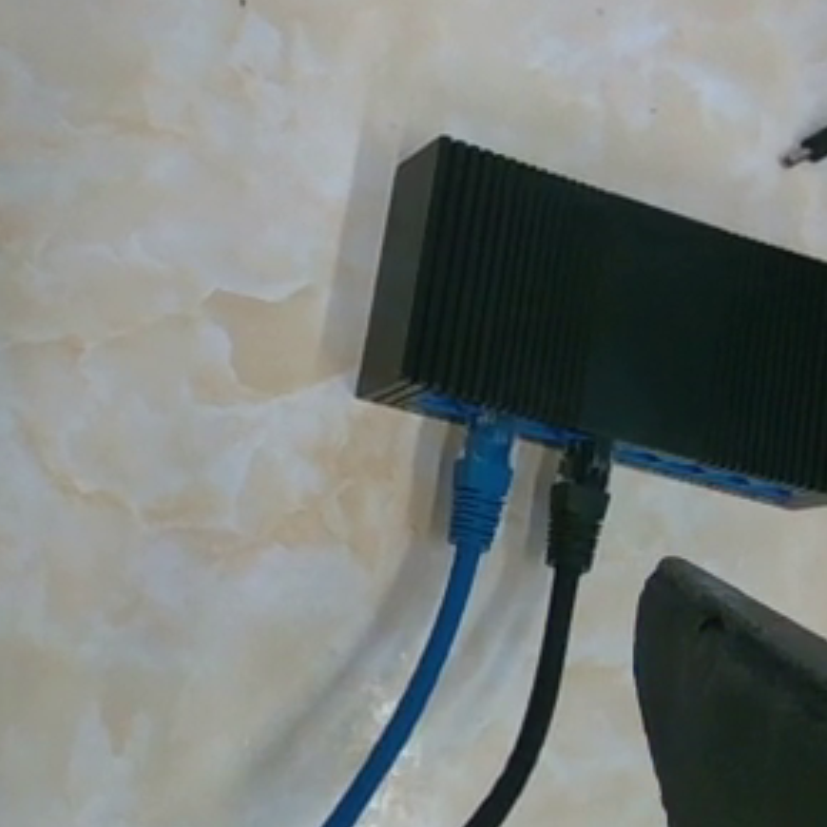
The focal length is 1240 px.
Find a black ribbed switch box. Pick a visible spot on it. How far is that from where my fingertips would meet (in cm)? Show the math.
Where the fingertips would meet: at (265, 588), depth ≈ 14.9 cm
Black ribbed switch box: at (586, 315), depth ≈ 31.6 cm
Ahead = object depth − fingertip depth = 31.6 − 14.9 = 16.7 cm
Right of the fingertips ≈ 8.2 cm
Down from the fingertips ≈ -4.8 cm
Total distance = √(ahead² + right² + down²) = √(16.7² + 8.2² + (-4.8)²) = 19.2 cm
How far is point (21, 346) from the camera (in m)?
0.300
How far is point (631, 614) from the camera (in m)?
0.340
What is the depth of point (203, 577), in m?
0.306
